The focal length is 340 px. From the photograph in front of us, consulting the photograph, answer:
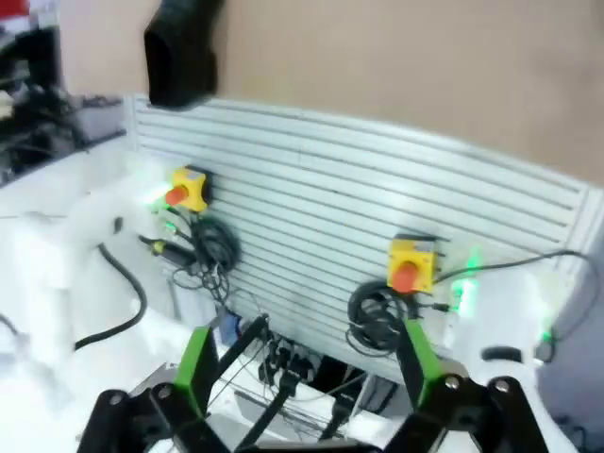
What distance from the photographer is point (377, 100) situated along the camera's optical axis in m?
0.364

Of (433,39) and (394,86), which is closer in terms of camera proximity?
(433,39)

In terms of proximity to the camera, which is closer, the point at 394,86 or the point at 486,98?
the point at 486,98

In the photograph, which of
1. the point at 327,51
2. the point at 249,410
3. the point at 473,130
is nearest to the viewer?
the point at 473,130

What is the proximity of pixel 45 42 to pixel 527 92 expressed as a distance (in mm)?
2082

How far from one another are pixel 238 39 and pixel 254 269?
53.9 centimetres

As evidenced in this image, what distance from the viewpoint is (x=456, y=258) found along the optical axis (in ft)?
1.773

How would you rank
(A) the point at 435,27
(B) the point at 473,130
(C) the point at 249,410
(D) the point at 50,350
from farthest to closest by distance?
(C) the point at 249,410
(D) the point at 50,350
(B) the point at 473,130
(A) the point at 435,27

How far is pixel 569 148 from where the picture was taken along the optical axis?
277 millimetres

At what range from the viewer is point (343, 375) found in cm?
82.3

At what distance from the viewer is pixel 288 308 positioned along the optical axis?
819 mm

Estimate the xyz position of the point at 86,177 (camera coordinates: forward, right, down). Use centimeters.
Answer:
(92.2, -67.1, -17.3)

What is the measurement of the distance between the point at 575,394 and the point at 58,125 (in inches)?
168.00

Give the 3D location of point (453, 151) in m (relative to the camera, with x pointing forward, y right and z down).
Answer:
(0.471, 0.228, -0.122)

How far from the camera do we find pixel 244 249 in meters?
0.799

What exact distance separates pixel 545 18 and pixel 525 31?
29 millimetres

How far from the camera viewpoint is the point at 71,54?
582mm

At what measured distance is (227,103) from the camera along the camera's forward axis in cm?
62.6

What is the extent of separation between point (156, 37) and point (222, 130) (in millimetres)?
304

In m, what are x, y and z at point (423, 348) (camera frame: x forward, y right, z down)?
(0.121, 0.047, 0.044)

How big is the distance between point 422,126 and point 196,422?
35.9 centimetres

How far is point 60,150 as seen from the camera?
251.1 cm

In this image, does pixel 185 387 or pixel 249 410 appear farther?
pixel 249 410
